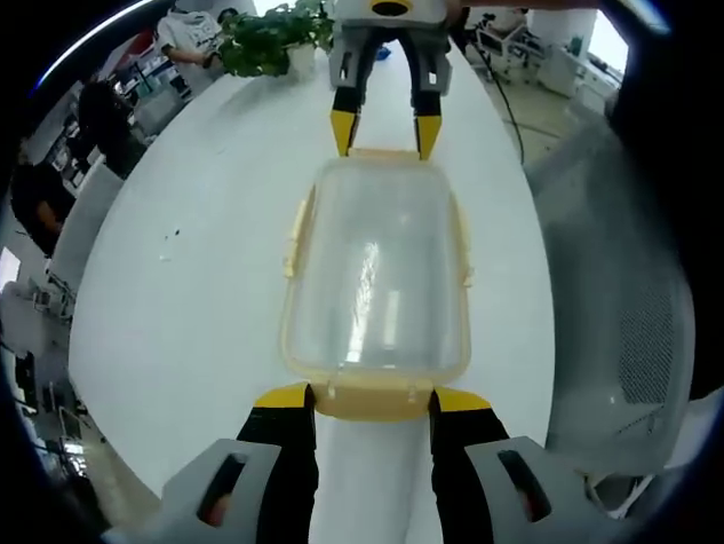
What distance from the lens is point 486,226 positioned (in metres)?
0.280

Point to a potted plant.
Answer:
[270,37]

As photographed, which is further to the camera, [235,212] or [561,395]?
[235,212]

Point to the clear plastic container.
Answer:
(375,273)

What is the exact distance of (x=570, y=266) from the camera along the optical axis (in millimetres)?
249

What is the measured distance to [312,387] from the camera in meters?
0.106

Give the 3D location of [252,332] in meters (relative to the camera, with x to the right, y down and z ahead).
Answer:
(-0.130, 0.071, 0.259)

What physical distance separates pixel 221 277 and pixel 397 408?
28.8 cm

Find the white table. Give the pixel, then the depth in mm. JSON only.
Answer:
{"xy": [191, 296], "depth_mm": 288}

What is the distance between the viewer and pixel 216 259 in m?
0.307

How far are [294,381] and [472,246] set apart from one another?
25.7cm

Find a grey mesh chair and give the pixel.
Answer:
(633, 308)

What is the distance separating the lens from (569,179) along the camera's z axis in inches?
9.59

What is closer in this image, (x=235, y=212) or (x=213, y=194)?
(x=235, y=212)

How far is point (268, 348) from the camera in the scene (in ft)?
0.819

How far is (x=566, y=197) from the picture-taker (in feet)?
0.834

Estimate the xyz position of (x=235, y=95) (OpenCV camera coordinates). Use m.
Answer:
(-0.443, -0.603, 0.582)

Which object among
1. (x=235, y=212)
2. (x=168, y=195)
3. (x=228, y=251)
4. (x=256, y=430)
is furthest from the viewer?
(x=168, y=195)

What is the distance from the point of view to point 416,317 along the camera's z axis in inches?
7.86

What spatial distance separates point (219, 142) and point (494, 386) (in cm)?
69.0

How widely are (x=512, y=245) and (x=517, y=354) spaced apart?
13.7cm
